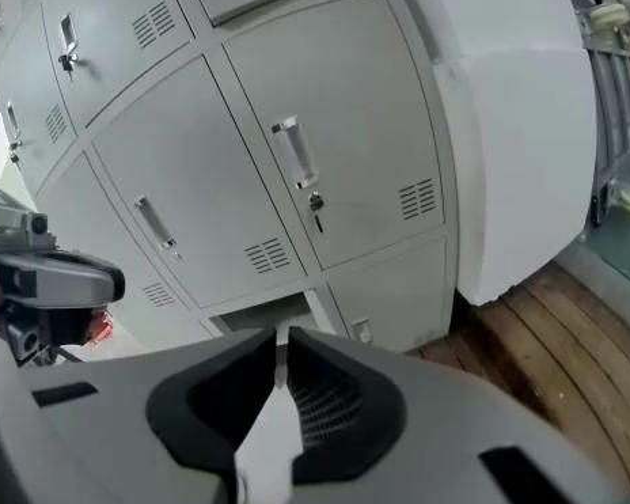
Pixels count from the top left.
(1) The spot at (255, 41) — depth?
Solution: ~19.0 cm
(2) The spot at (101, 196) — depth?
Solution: ~26.4 cm
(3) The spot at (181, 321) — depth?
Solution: ~45.1 cm
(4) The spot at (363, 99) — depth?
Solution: ~25.4 cm
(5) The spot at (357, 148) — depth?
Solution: ~29.3 cm
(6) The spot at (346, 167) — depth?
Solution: ~30.7 cm
